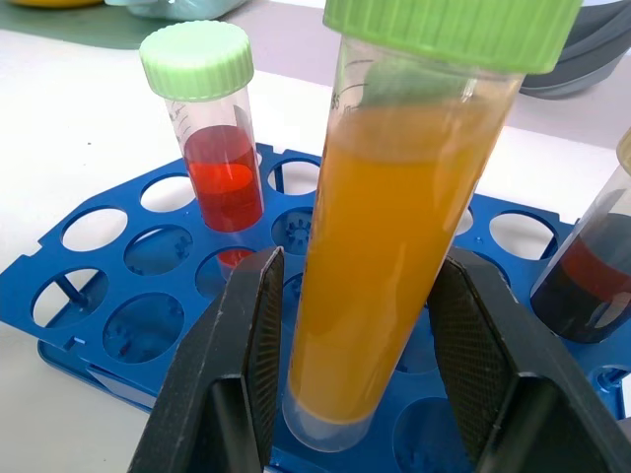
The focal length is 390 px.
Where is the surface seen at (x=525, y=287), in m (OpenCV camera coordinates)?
(0.079, 0.019, 0.142)

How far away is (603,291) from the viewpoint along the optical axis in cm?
11.2

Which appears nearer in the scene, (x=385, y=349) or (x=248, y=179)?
(x=385, y=349)

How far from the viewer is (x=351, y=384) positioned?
3.55 inches

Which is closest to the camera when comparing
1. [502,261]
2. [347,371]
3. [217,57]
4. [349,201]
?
[349,201]

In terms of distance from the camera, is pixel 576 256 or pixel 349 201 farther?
pixel 576 256

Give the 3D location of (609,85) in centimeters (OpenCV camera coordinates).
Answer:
(26.6, -13.4, 34.2)

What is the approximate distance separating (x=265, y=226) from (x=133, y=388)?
0.077 meters

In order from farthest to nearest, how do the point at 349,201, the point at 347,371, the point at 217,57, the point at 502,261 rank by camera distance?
the point at 502,261 → the point at 217,57 → the point at 347,371 → the point at 349,201

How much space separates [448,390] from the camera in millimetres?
85

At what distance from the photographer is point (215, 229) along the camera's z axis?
6.43 inches

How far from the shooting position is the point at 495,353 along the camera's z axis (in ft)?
0.203

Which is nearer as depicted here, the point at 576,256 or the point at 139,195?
the point at 576,256

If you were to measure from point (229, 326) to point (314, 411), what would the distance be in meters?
0.044

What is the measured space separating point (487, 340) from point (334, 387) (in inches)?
1.59

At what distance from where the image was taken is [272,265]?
8.9 centimetres

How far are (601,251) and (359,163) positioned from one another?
0.293 ft

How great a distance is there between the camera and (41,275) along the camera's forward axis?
0.486 ft

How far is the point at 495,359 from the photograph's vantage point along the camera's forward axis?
6.2 centimetres

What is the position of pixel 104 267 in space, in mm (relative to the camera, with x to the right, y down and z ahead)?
(-81, 12, 151)

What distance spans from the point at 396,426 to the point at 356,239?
0.068m

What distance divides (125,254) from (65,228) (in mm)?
35

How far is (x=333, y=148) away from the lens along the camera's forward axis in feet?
0.220
